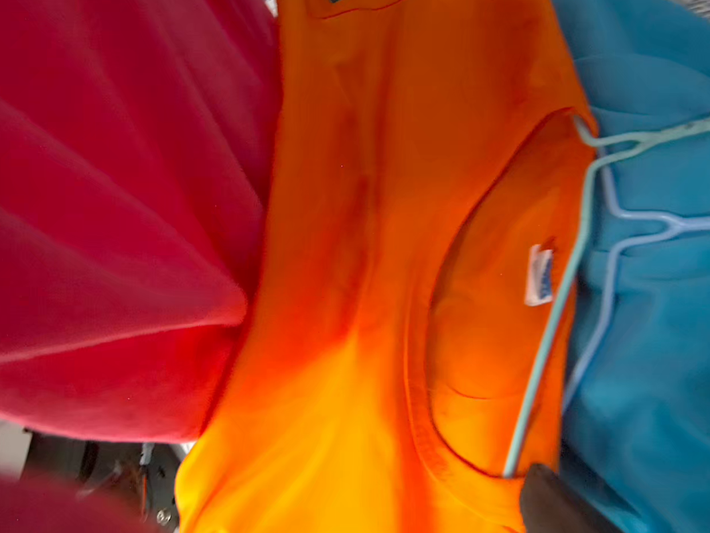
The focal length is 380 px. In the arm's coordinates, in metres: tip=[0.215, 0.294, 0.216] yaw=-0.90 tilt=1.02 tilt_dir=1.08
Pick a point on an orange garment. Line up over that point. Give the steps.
Orange garment: at (346, 501)
Spot straight below the gripper: (452, 477)
Error right in the picture ≈ -0.050 m
Error up in the picture ≈ -0.011 m
Picture right, in the arm's axes = (cos(yaw), sin(yaw)) = (cos(-0.90), sin(-0.90)) = (0.622, -0.783)
Picture up, in the arm's axes = (-sin(yaw), cos(yaw)) = (0.783, 0.622)
Move = error right × picture right + error up × picture up = -0.050 × (0.622, -0.783) + (-0.011) × (0.783, 0.622) = (-0.040, 0.032) m
Target = tip + move = (0.215, 0.294) + (-0.040, 0.032) = (0.175, 0.326) m
Distance to move = √((-0.040)² + 0.032²) = 0.051 m
Lined up before moving (within 0.02 m)? 0.051 ≥ 0.02, so no
